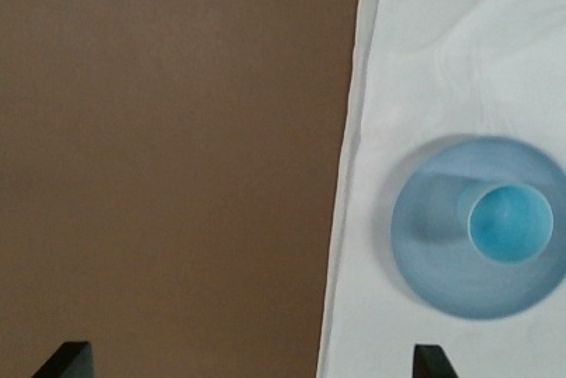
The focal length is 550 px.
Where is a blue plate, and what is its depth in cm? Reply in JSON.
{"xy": [445, 270], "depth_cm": 58.5}
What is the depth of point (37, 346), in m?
0.634
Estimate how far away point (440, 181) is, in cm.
57.2
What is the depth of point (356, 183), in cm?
58.3
